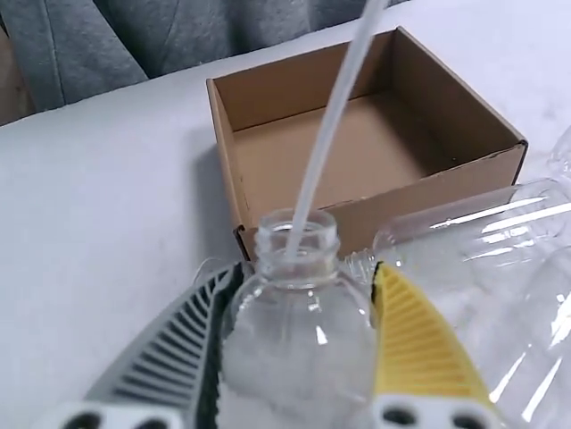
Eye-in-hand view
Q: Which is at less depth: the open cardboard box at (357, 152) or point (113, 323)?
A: Point (113, 323), it seems.
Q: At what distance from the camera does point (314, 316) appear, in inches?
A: Approximately 4.1 in.
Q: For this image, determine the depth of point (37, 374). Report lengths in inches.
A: That's 9.0 in.
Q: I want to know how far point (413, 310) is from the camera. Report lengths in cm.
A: It's 10.4 cm away.
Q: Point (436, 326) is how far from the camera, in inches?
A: It's about 3.8 in away.
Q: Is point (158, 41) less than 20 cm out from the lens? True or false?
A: False
